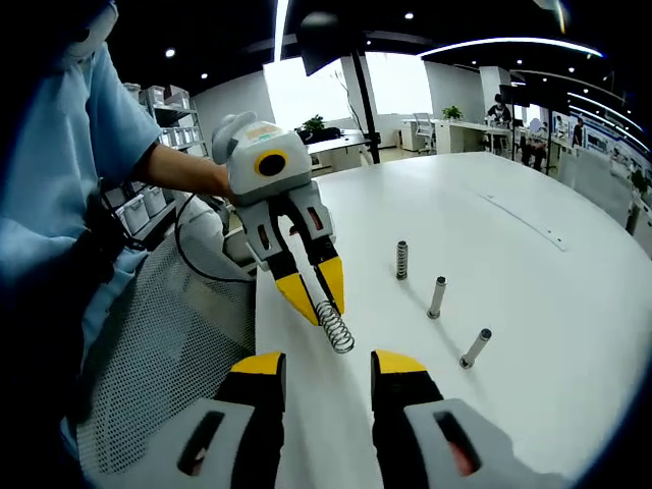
(1) Point column 312, row 278 is how far from point column 210, row 124? In cm, please. Tell me briefly.
Solution: Looks like 466.3 cm.
(2) Which has the lower depth value, point column 167, row 140 or point column 312, row 278? Answer in a sentence.
Solution: Point column 312, row 278 is nearer.
(3) How far is point column 492, row 355 from me, looking through this camera? In cm, please. Answer in a sentence.
Solution: I'd say 16.5 cm.
